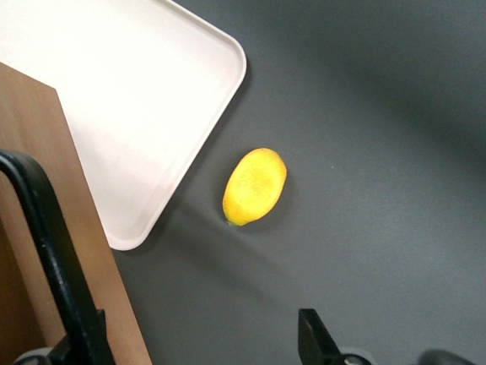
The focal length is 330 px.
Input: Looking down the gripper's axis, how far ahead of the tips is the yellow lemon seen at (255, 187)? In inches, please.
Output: 6.9
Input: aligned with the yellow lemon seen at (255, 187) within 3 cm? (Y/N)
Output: N
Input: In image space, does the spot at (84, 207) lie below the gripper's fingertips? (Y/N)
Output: N
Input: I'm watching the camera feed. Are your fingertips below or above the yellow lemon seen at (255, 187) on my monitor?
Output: below
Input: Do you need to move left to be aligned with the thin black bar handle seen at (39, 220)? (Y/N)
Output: Y
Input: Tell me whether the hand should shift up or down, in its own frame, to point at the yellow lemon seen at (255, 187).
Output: up
